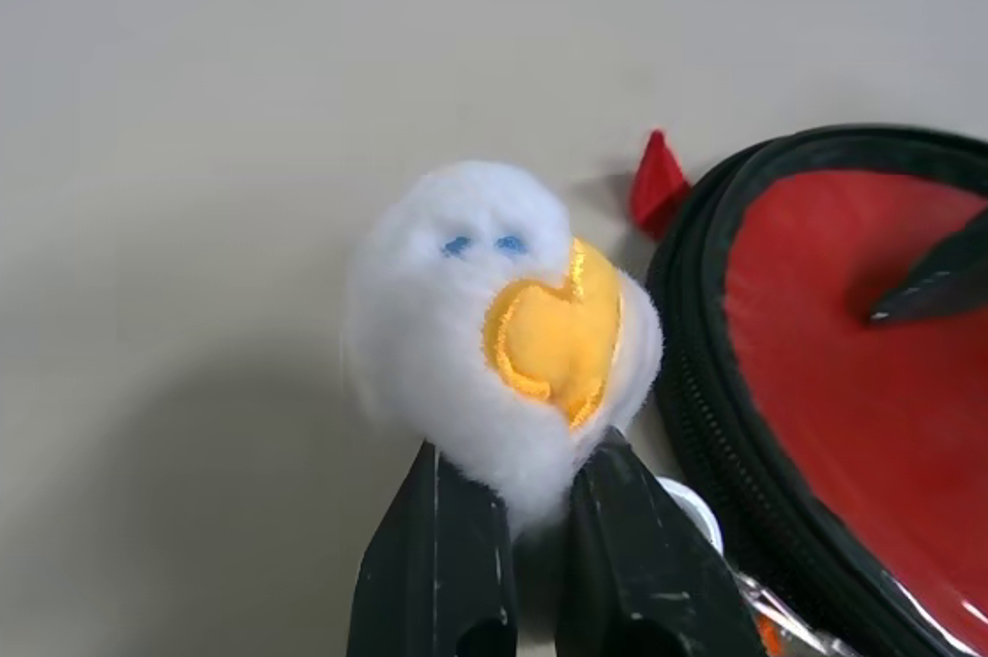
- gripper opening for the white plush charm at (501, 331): 3.8 cm.
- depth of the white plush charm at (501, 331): 7.4 cm.
